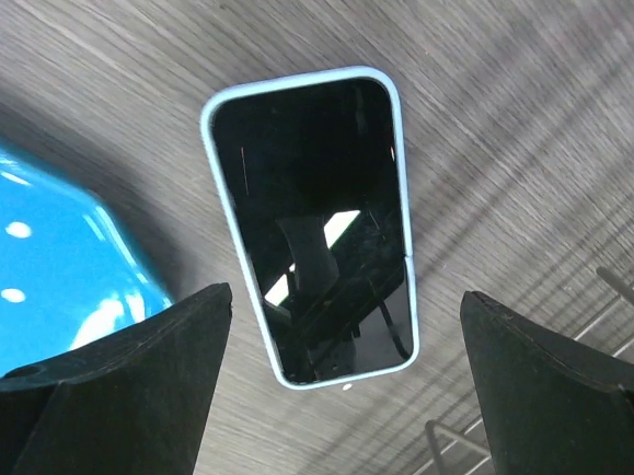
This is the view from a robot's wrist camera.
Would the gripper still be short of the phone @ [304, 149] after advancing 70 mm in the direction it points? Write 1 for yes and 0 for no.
0
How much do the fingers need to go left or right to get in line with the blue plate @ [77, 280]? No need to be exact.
Left by 115 mm
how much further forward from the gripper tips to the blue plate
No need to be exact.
Around 22 mm
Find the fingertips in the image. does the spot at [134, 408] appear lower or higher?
Lower
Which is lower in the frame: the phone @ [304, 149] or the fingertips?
The fingertips
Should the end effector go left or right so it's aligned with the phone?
Left
